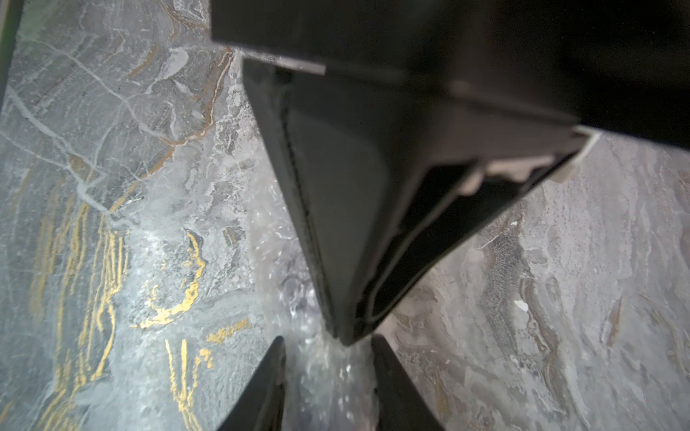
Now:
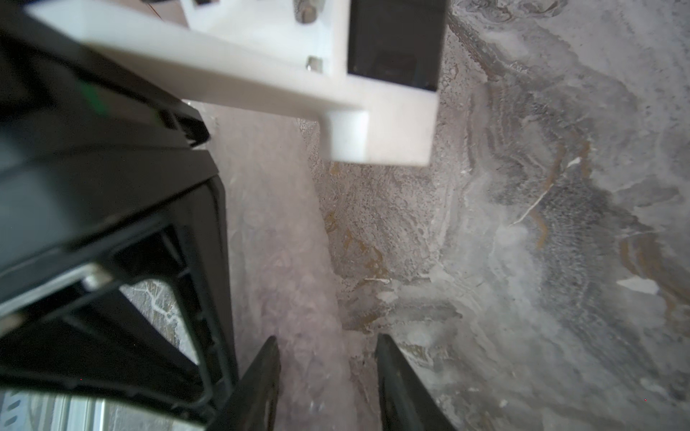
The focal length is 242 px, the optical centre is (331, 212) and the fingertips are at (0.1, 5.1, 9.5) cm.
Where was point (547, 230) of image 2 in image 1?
[493, 259]
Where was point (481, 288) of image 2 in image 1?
[452, 285]
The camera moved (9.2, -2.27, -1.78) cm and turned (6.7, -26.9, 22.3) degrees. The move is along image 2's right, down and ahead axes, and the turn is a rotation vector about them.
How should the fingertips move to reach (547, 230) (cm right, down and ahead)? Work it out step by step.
Match in image 1: (493, 259)
Lens distortion: small
With the camera's turn undone = (493, 259) rotated by (-6.7, 26.9, -22.3) degrees = (789, 186)
Shift in x = 789 - 547 = 242 px
Pixels from centre = 789 - 331 = 458 px
Depth = (focal length × move right - pixels from centre × move ahead) / shift = (242 × 9.2 - 458 × (-1.78)) / 242 = (2226.4 - (-815.24)) / 242 = 3041.64 / 242 = 12.6 cm
Right of the camera = (x - centre x) × depth / focal length = (547 - 331) × 12.6 / 242 = 11.2 cm
Down from the camera = (y - centre y) × depth / focal length = (230 - 212) × 12.6 / 242 = 0.9 cm
Offset = (right, down, depth) - fingertips = (11.2, 0.9, 12.6) - (0.1, 5.1, 9.5) = (11.1, -4.2, 3.1) cm
If I closed now, would that point be between the fingertips? no
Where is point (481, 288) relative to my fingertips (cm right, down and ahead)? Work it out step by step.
Match in image 1: (452, 285)
Lens distortion: small
With the camera's turn undone = (452, 285) rotated by (-6.7, 26.9, -22.3) degrees = (712, 252)
Shift in x = 712 - 481 = 231 px
Pixels from centre = 712 - 331 = 381 px
Depth = (focal length × move right - pixels from centre × move ahead) / shift = (242 × 9.2 - 381 × (-1.78)) / 231 = (2226.4 - (-678.18)) / 231 = 2904.58 / 231 = 12.6 cm
Right of the camera ≈ 7.9 cm
Down from the camera ≈ 3.7 cm
Offset = (right, down, depth) - fingertips = (7.9, 3.7, 12.6) - (0.1, 5.1, 9.5) = (7.8, -1.4, 3.1) cm
If I closed now, would that point be between the fingertips? no
